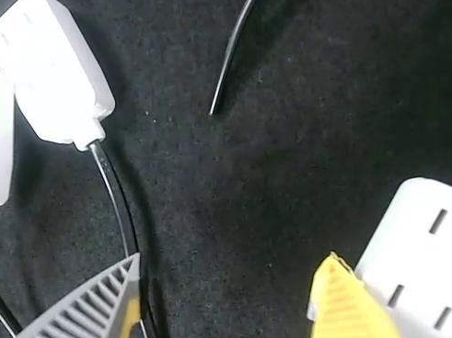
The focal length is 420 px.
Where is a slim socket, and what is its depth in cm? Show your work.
Position in the image: (51, 64)
Edges: (17, 90), (91, 51)
Size in pixels = √((91 − 17)² + (90 − 51)²) = 84 px
Real size ≈ 3.2 cm
Distance from the camera = focal length × real size ÷ size in pixels = 420 × 3.2 ÷ 84 = 16.0 cm
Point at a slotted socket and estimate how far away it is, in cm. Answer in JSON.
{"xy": [423, 264], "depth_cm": 10.9}
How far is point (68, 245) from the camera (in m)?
0.171
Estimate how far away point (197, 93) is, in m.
0.149
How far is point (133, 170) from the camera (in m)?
0.159
